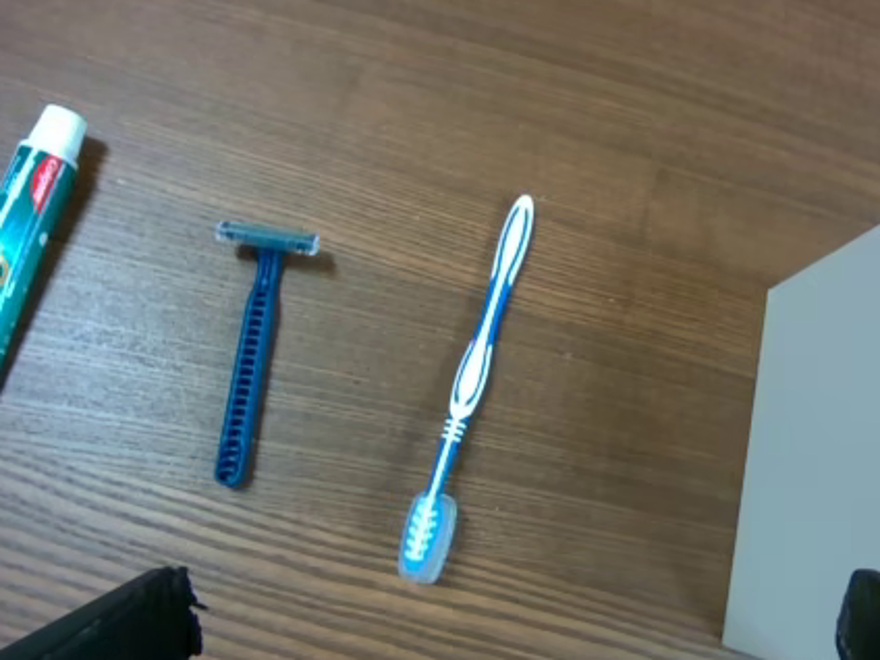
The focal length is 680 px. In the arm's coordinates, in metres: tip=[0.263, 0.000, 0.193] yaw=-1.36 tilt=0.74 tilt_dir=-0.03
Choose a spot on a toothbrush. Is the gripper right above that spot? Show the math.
Toothbrush: at (432, 515)
Where the gripper would land: (420, 562)
Error right in the image ≈ 0.005 m
Error up in the image ≈ 0.018 m
Image right, in the arm's axes = (cos(yaw), sin(yaw)) = (cos(-1.36), sin(-1.36)) = (0.209, -0.978)
Image up, in the arm's axes = (-sin(yaw), cos(yaw)) = (0.978, 0.209)
Move = error right × image right + error up × image up = 0.005 × (0.209, -0.978) + 0.018 × (0.978, 0.209) = (0.019, -0.001) m
New position = tip + move = (0.263, 0.000) + (0.019, -0.001) = (0.282, -0.001) m
Length of the move = √(0.019² + (-0.001)²) = 0.019 m
Lined up (within 0.02 m)? 0.019 < 0.02, so yes
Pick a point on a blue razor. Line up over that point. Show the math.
Blue razor: at (277, 241)
Where the gripper would land: (420, 562)
Error right in the image ≈ -0.067 m
Error up in the image ≈ 0.134 m
Image right, in the arm's axes = (cos(yaw), sin(yaw)) = (cos(-1.36), sin(-1.36)) = (0.209, -0.978)
Image up, in the arm's axes = (-sin(yaw), cos(yaw)) = (0.978, 0.209)
Move = error right × image right + error up × image up = -0.067 × (0.209, -0.978) + 0.134 × (0.978, 0.209) = (0.117, 0.094) m
New position = tip + move = (0.263, 0.000) + (0.117, 0.094) = (0.380, 0.094) m
Length of the move = √(0.117² + 0.094²) = 0.150 m
Lined up to begin with (within 0.02 m)? 0.150 ≥ 0.02, so no
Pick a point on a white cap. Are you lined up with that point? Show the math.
White cap: at (55, 138)
Where the gripper would land: (420, 562)
Error right in the image ≈ -0.159 m
Error up in the image ≈ 0.170 m
Image right, in the arm's axes = (cos(yaw), sin(yaw)) = (cos(-1.36), sin(-1.36)) = (0.209, -0.978)
Image up, in the arm's axes = (-sin(yaw), cos(yaw)) = (0.978, 0.209)
Move = error right × image right + error up × image up = -0.159 × (0.209, -0.978) + 0.170 × (0.978, 0.209) = (0.133, 0.191) m
New position = tip + move = (0.263, 0.000) + (0.133, 0.191) = (0.396, 0.191) m
Length of the move = √(0.133² + 0.191²) = 0.233 m
Lined up (within 0.02 m)? 0.233 ≥ 0.02, so no
